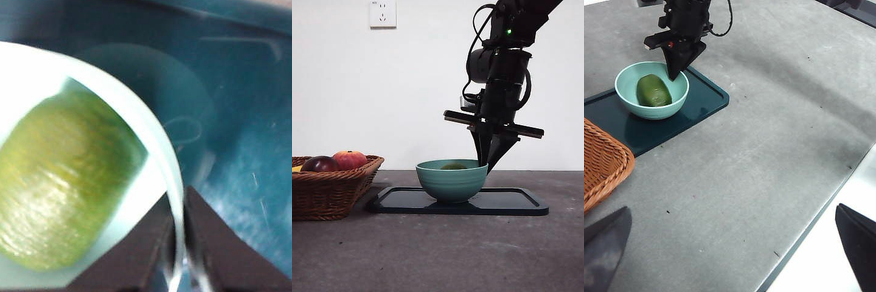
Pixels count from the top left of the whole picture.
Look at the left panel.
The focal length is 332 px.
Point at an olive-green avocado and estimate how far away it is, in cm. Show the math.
Pixel: (59, 182)
Edges: (3, 144), (111, 216)
Size in pixels = sqrt((111 - 3)^2 + (216 - 144)^2) = 130 px
Actual size: about 5.0 cm
Distance = focal length * actual size / size in pixels = 332 * 5.0 / 130 = 12.8 cm
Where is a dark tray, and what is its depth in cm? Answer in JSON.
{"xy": [291, 126], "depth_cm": 14.9}
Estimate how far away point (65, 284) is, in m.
0.137
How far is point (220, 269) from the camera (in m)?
0.072
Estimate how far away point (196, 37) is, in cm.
14.8
